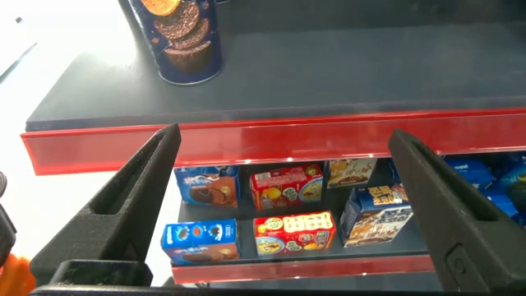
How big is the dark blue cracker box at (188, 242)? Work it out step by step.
Real size: about 13.3 cm
Opposite edges: (161, 245), (236, 239)
Apparent size = sqrt((236 - 161)^2 + (245 - 239)^2) = 75 px
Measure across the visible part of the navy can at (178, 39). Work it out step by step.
Real size: about 6.1 cm
Opposite edges: (148, 43), (219, 34)
Apparent size = sqrt((219 - 148)^2 + (43 - 34)^2) = 72 px
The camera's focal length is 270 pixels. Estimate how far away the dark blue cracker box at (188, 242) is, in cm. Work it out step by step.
Distance = focal length * real size / apparent size = 270 * 13.3 / 75 = 47.9 cm
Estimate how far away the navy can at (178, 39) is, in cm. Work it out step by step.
Distance = focal length * real size / apparent size = 270 * 6.1 / 72 = 22.9 cm
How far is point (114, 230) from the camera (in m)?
0.073
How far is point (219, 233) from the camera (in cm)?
47.7
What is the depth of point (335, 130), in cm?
22.7
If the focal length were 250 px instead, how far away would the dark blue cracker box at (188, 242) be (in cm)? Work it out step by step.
Distance = focal length * real size / apparent size = 250 * 13.3 / 75 = 44.3 cm
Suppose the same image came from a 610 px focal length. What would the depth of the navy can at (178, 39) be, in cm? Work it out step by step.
Distance = focal length * real size / apparent size = 610 * 6.1 / 72 = 51.7 cm
